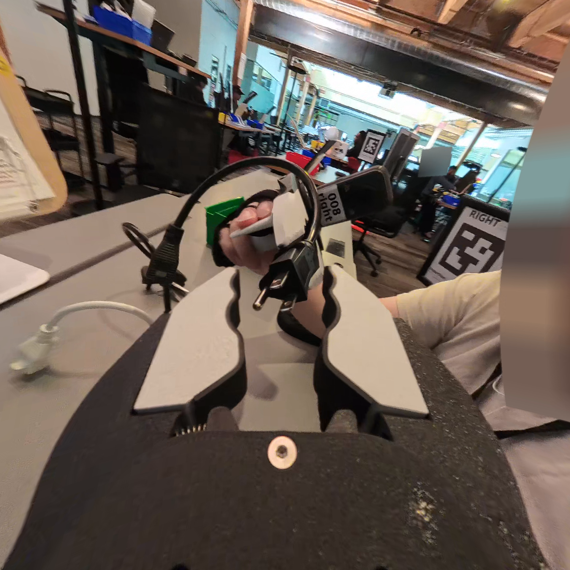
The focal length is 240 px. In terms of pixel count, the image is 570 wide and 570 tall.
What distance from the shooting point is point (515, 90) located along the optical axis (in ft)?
14.217

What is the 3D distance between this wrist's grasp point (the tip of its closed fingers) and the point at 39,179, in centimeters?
44.8

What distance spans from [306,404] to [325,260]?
21.25 inches

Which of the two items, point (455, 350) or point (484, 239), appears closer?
point (455, 350)

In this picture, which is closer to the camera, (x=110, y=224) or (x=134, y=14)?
(x=110, y=224)

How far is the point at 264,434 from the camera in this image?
5.2 cm

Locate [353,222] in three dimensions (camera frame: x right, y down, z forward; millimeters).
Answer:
(663, -600, 2308)

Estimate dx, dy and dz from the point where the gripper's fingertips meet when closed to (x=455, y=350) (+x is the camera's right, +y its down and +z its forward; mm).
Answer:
(271, 112, 234)

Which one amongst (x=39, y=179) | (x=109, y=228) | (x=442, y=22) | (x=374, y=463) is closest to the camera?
(x=374, y=463)

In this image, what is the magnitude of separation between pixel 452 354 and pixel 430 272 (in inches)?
22.41

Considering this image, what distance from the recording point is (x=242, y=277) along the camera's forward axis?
23.54 inches

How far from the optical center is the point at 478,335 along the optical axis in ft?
1.158

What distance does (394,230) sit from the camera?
2.260m

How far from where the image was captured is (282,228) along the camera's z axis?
14.5cm

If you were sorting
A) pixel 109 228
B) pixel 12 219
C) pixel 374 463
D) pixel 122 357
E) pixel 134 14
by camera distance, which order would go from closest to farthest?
pixel 374 463
pixel 122 357
pixel 12 219
pixel 109 228
pixel 134 14

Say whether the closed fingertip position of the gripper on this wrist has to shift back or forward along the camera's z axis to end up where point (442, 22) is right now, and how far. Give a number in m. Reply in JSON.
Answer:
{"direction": "forward", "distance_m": 3.804}

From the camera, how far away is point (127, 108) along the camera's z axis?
2326 mm

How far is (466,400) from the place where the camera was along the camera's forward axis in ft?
0.209

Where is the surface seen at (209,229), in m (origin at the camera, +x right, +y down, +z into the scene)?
(-0.205, -0.150, 0.649)

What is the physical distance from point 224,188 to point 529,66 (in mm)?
6080

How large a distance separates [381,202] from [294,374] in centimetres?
30.4

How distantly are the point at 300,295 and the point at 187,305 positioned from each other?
6.2cm

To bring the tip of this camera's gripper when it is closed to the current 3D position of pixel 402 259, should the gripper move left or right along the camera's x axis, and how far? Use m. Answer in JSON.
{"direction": "right", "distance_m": 1.582}

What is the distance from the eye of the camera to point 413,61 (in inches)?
181.89

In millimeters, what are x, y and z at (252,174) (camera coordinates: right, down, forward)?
(-227, -776, 1673)

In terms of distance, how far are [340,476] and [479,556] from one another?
0.073 ft

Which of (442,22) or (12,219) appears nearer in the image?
(12,219)
